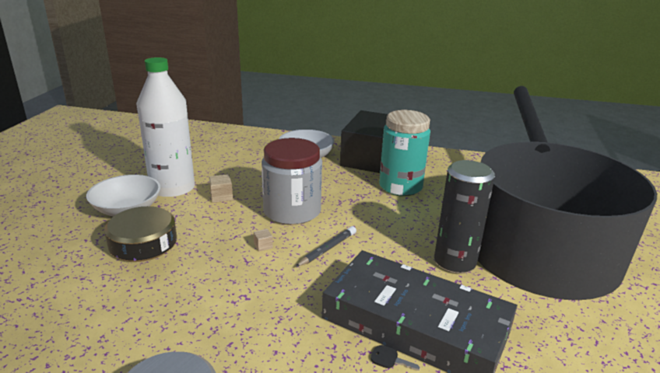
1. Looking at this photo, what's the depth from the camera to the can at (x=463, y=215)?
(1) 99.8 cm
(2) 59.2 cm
(2) 59.2 cm
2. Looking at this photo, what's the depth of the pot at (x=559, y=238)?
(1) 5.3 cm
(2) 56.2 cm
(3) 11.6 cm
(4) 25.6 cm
(2) 56.2 cm
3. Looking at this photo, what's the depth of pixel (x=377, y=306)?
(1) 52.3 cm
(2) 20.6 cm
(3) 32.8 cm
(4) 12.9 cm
(1) 52.3 cm
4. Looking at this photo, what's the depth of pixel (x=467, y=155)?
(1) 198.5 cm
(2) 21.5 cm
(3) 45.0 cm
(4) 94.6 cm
(4) 94.6 cm
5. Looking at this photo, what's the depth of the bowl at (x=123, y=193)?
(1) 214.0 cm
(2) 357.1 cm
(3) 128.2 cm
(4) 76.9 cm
(4) 76.9 cm
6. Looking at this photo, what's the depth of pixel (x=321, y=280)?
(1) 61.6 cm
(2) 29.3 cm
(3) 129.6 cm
(1) 61.6 cm
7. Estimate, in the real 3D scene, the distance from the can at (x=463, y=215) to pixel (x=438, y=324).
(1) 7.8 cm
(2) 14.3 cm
(2) 14.3 cm
